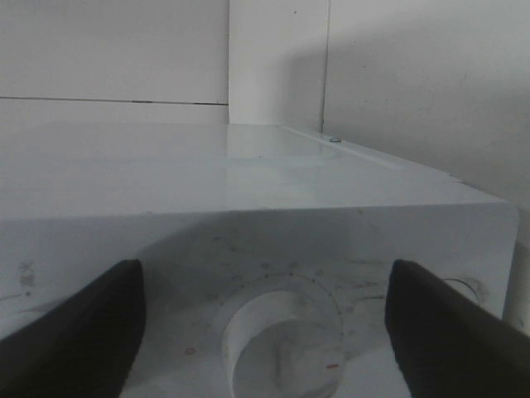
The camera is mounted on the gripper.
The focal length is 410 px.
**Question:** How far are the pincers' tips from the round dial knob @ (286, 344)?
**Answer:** ~1.8 cm.

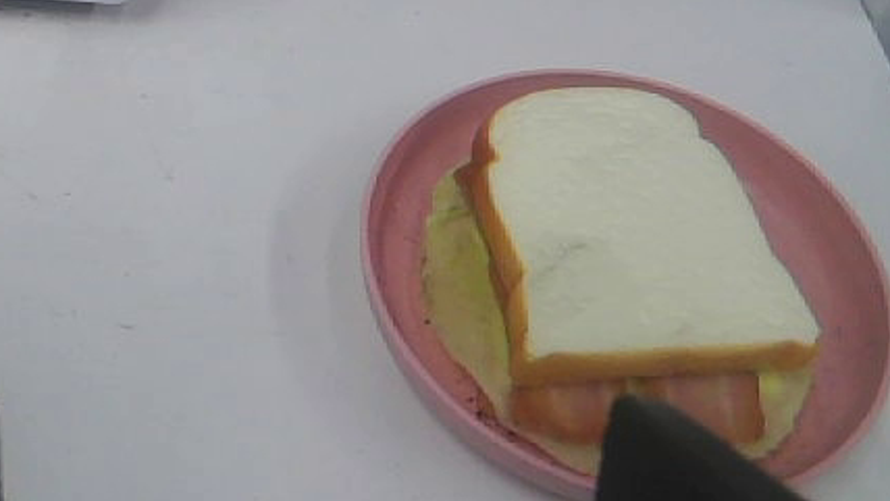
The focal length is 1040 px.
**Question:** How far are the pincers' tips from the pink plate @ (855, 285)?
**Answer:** ~37.1 cm.

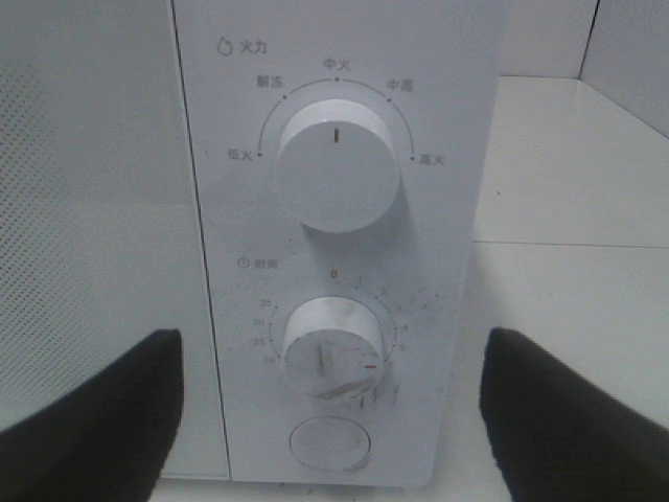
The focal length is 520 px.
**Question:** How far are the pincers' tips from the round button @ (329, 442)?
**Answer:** ~12.9 cm.

